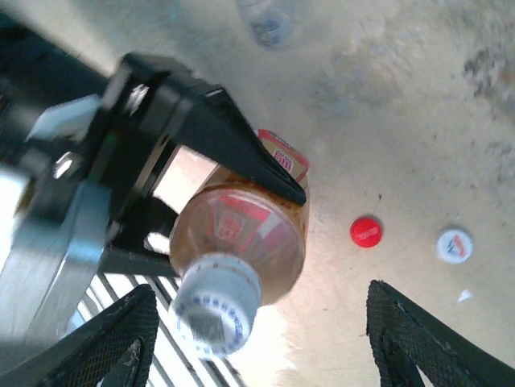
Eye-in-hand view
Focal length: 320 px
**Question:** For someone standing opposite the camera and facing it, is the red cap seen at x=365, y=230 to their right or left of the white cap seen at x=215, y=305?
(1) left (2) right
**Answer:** (1) left

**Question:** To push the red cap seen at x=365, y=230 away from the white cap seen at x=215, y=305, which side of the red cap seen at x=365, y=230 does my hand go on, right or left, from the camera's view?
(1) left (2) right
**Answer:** (1) left

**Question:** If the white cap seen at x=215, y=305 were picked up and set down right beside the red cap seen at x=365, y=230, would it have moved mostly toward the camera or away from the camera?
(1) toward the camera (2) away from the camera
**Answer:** (2) away from the camera

